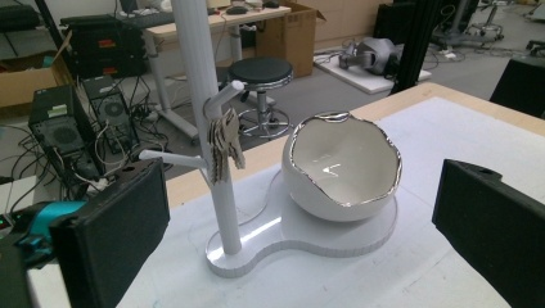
will need to grip the white eggshell-shaped bowl at pixel [341, 157], how wide is it
Measure in mm. about 128 mm
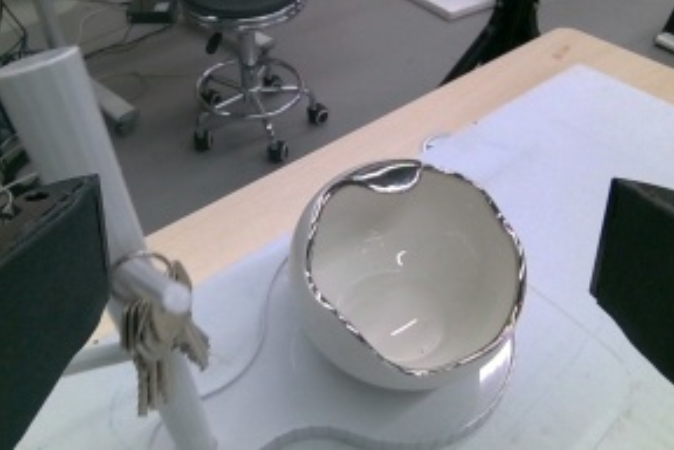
will need to grip the bowl at pixel [408, 270], how wide is it
Measure in mm. about 131 mm
